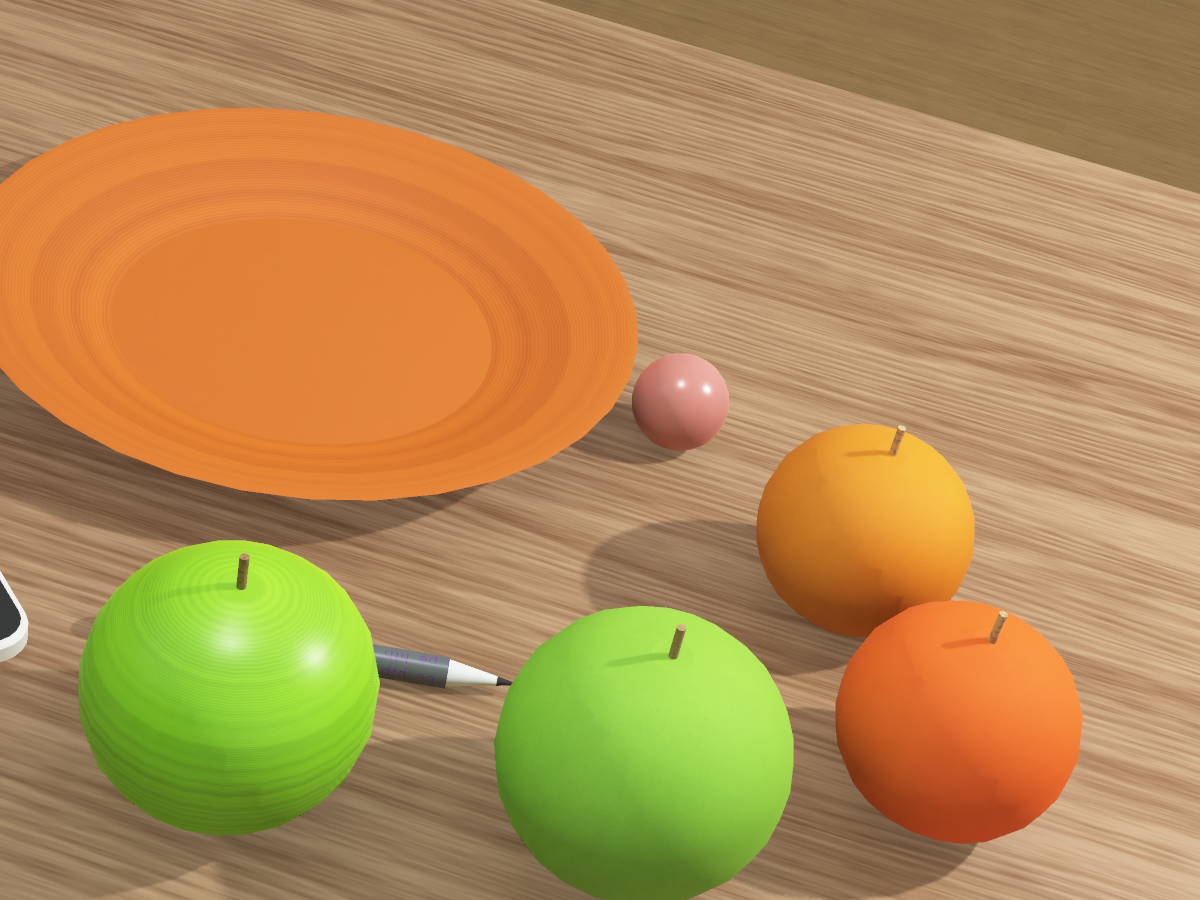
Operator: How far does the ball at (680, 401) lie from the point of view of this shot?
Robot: The camera is 676 mm from the ball at (680, 401).
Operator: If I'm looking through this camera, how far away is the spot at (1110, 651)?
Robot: Around 659 mm.
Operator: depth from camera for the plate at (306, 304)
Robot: Somewhere near 717 mm.
